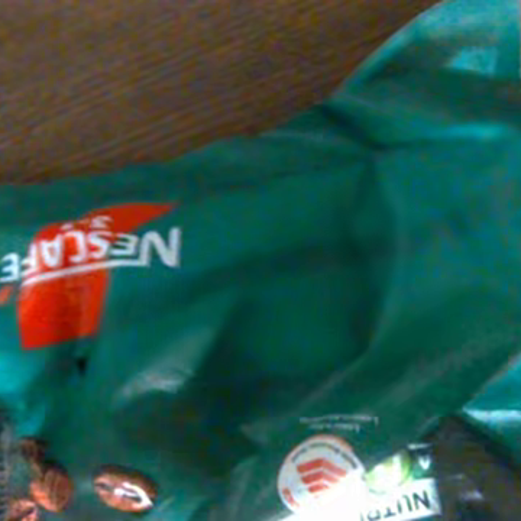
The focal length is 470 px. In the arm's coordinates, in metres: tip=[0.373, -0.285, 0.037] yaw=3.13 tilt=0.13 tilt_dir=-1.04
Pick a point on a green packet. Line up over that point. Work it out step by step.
Green packet: at (222, 317)
Where the gripper would land: (224, 431)
Error right in the image ≈ 0.000 m
Error up in the image ≈ 0.030 m
Image right, in the arm's axes = (cos(yaw), sin(yaw)) = (cos(3.13), sin(3.13)) = (-1.000, 0.012)
Image up, in the arm's axes = (-sin(yaw), cos(yaw)) = (-0.012, -1.000)
Move = error right × image right + error up × image up = 0.000 × (-1.000, 0.012) + 0.030 × (-0.012, -1.000) = (0.000, -0.030) m
Target = tip + move = (0.373, -0.285) + (0.000, -0.030) = (0.373, -0.315) m
Length of the move = √(0.000² + (-0.030)²) = 0.030 m
Lined up to begin with (within 0.02 m)? 0.030 ≥ 0.02, so no
